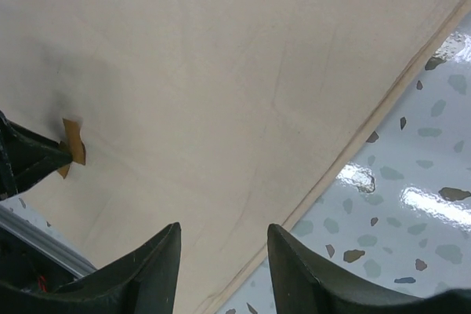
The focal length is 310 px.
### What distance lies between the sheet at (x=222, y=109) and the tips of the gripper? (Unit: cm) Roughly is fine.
16 cm

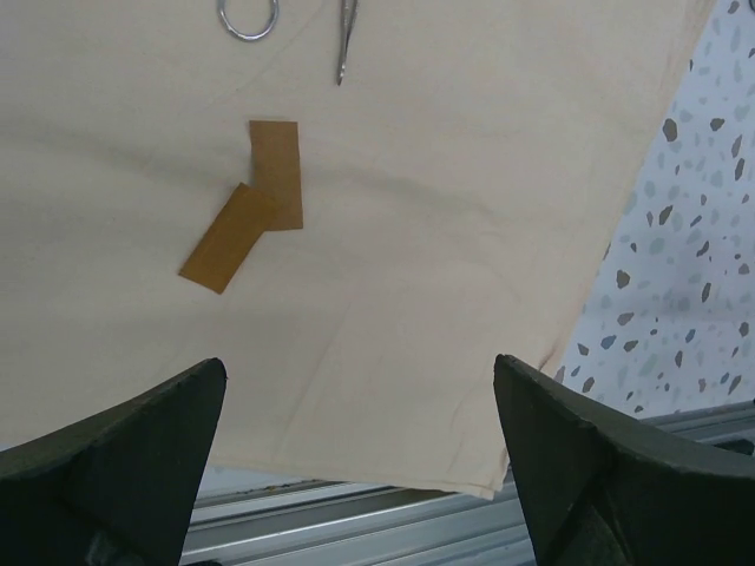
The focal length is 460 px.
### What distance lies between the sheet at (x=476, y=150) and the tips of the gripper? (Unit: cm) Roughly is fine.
20 cm

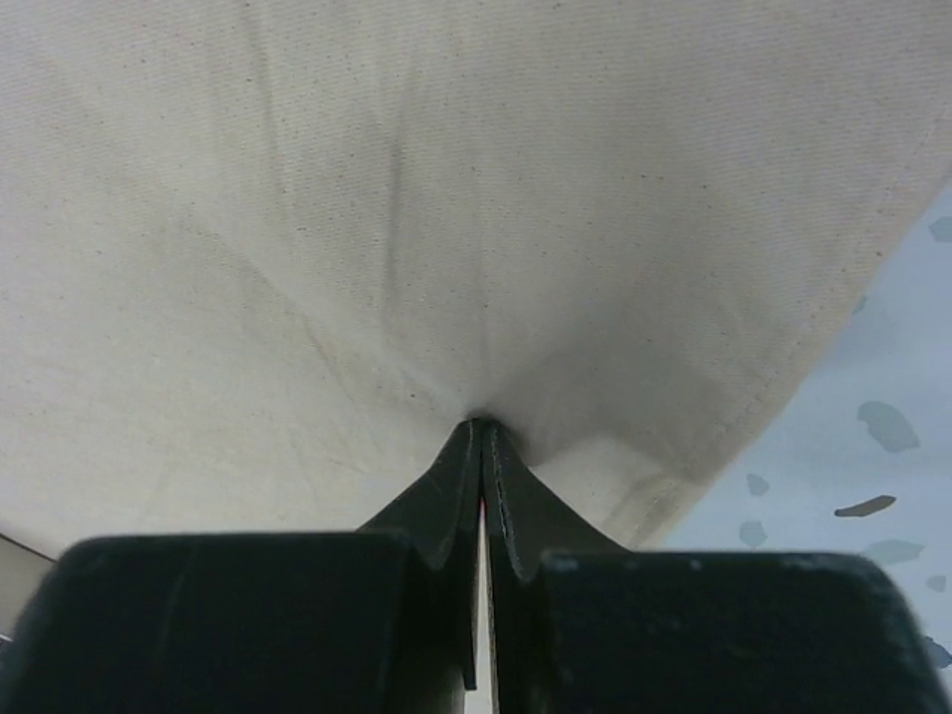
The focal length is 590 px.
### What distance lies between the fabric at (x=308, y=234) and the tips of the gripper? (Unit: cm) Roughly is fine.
6 cm

